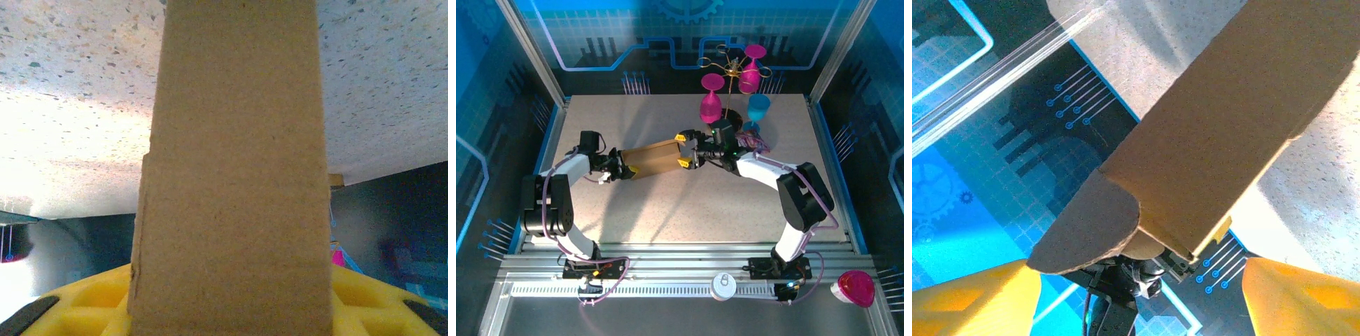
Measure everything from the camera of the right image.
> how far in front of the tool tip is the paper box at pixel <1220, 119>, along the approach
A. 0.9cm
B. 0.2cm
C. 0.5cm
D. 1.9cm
D
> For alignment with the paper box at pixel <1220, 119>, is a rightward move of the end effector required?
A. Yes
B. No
A
